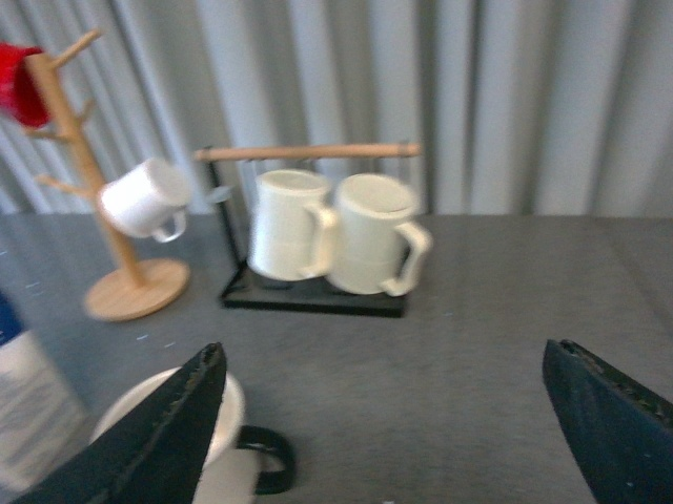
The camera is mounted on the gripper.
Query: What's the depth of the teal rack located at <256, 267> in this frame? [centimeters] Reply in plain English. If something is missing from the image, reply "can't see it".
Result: can't see it
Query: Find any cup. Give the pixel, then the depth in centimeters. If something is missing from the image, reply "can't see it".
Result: <237, 453>, 27.5 centimeters
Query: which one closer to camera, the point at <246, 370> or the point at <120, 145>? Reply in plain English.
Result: That would be the point at <246, 370>.
